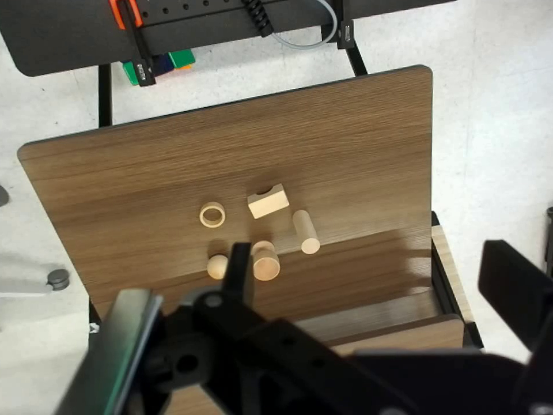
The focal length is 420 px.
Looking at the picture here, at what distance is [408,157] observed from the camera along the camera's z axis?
2.242 feet

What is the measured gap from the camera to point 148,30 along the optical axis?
0.561m

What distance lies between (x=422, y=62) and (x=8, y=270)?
1573 millimetres

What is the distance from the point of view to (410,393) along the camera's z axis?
0.079m

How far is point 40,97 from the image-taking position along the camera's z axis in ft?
4.218

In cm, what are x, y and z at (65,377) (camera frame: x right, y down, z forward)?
(-88.7, 71.6, 183.2)

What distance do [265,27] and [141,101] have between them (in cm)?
80.8

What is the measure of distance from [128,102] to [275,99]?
2.622ft

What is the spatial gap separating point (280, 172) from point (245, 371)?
0.595 meters

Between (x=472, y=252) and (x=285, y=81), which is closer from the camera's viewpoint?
(x=285, y=81)

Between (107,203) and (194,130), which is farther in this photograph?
(107,203)

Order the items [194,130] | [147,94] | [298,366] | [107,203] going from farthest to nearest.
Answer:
[147,94], [107,203], [194,130], [298,366]

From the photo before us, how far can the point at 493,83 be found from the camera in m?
1.334

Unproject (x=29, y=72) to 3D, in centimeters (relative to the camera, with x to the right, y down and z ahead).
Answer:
(-32.6, -17.8, 57.8)

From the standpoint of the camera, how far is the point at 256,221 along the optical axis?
0.723m

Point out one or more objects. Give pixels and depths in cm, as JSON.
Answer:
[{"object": "black bench", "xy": [60, 40], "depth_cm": 56.2}, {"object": "table", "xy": [331, 144], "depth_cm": 66.5}]

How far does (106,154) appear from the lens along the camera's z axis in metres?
0.645

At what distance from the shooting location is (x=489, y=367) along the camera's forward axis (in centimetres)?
9.0
